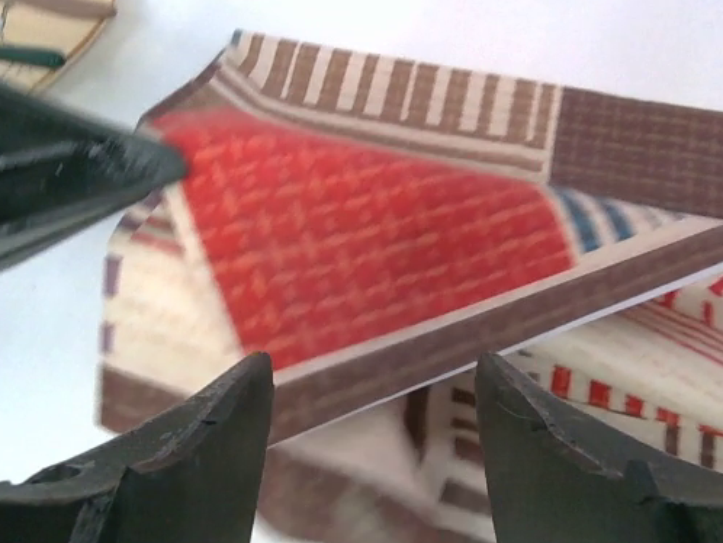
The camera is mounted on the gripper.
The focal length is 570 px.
The camera is separated from the surface at (533, 127) by 15.5 in.
Between the surface at (64, 98) and the surface at (456, 389), the more distant from the lens is the surface at (64, 98).
The surface at (520, 391) and the surface at (90, 112) are 16.4 in apart.
Along the camera's viewing axis, the surface at (90, 112) is 16.8 in out.
From the lens, the surface at (662, 444) is about 11.9 in away.
From where the picture was taken, the surface at (520, 391) is about 4.3 in away.
Measured from the camera, the surface at (562, 469) is 3.1 in away.
